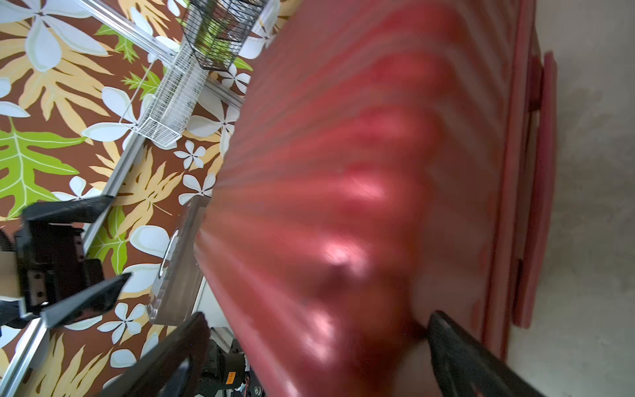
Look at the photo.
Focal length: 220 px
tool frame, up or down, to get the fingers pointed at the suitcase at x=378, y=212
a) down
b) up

b) up

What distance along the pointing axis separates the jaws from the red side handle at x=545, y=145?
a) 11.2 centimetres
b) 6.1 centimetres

a) 11.2 centimetres

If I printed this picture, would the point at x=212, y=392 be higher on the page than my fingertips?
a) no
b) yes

a) no

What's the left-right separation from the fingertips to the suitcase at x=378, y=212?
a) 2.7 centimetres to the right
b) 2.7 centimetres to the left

a) 2.7 centimetres to the right

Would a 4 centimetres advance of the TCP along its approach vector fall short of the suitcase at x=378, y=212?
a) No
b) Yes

a) No

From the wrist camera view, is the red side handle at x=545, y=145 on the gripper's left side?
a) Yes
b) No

b) No

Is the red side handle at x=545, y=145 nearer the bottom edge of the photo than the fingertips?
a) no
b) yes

a) no

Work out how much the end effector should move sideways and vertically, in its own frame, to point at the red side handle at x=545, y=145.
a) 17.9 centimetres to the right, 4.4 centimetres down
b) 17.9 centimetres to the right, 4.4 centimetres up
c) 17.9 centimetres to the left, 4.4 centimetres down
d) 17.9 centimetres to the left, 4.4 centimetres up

b) 17.9 centimetres to the right, 4.4 centimetres up

